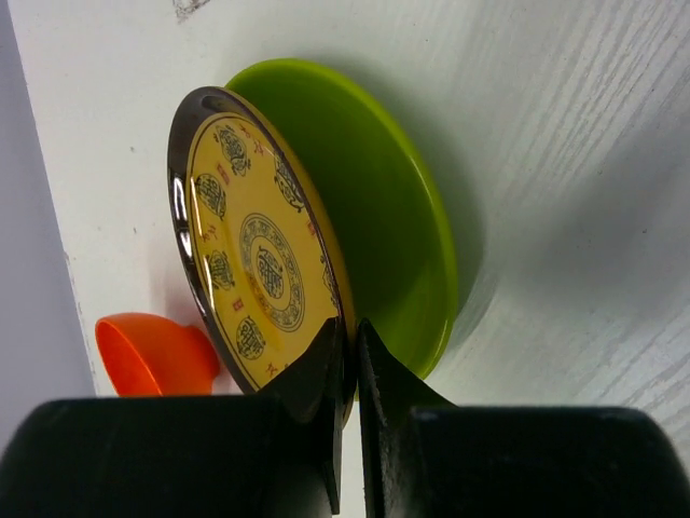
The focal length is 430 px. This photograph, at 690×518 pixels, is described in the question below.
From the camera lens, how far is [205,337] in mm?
324

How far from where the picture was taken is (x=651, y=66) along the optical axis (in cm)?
10.0

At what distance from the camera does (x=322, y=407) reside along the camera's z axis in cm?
7.6

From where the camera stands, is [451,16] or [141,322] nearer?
[451,16]

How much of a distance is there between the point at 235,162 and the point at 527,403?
149 millimetres

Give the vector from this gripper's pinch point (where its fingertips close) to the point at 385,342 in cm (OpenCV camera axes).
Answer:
(1.4, 1.4, 2.6)

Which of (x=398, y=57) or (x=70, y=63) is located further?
(x=70, y=63)

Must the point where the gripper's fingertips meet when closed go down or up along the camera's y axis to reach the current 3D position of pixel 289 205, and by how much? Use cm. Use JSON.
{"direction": "up", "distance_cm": 4.1}

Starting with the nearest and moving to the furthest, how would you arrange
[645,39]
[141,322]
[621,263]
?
[645,39], [621,263], [141,322]

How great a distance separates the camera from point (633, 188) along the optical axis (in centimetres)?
11.1

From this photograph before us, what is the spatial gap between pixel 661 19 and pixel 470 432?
0.113 meters

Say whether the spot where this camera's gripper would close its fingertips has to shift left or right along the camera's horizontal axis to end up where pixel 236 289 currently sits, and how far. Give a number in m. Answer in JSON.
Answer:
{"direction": "left", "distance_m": 0.059}

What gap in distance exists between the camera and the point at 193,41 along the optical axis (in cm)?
20.8

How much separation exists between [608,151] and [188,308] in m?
0.298

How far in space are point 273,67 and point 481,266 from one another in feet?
0.353

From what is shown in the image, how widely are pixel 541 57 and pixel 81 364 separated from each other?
785 millimetres

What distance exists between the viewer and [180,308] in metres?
0.335

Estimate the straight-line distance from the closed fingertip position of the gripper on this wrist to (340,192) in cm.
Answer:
4.9

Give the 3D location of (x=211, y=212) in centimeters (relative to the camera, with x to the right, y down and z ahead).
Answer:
(-7.0, -2.7, 21.0)

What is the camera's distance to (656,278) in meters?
0.115

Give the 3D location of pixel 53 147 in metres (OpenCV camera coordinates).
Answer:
(-0.289, -0.114, 0.404)

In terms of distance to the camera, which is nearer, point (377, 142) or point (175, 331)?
point (377, 142)

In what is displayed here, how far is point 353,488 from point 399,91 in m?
0.230

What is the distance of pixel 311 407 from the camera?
7.6 centimetres

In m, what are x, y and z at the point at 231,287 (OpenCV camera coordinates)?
(-0.064, 0.011, 0.222)

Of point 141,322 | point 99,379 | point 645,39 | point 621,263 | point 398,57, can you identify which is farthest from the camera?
point 99,379

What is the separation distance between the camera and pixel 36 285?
0.544 meters
